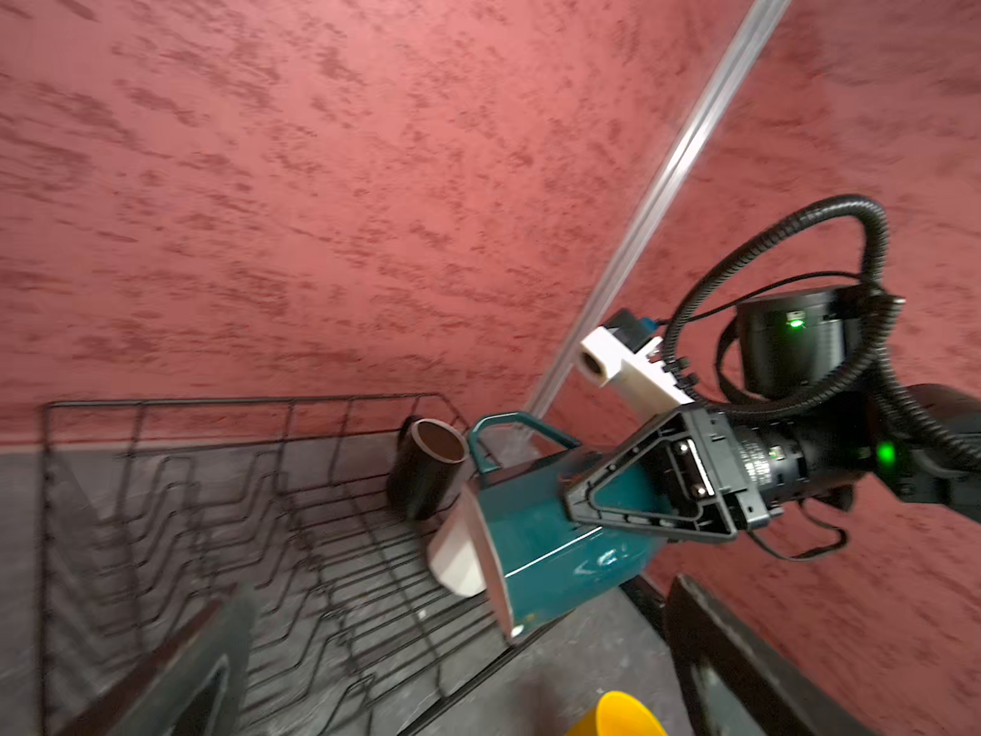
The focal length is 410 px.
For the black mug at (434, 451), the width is 8cm.
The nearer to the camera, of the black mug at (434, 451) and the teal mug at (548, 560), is the teal mug.
